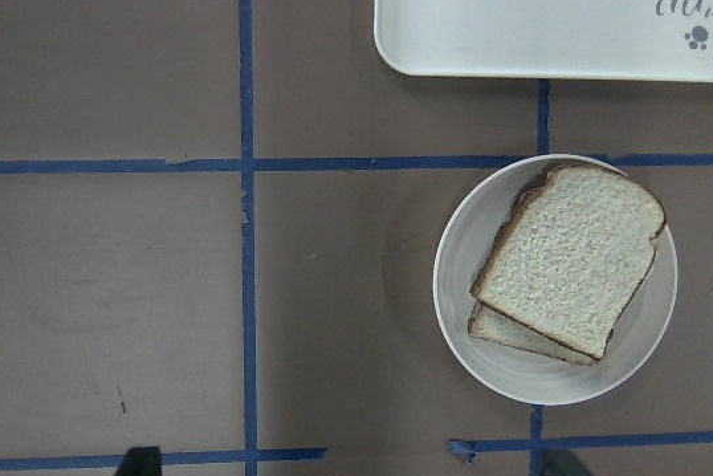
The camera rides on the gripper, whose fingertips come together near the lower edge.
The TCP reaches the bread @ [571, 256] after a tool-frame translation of 193 mm right, 12 mm up and 309 mm forward.
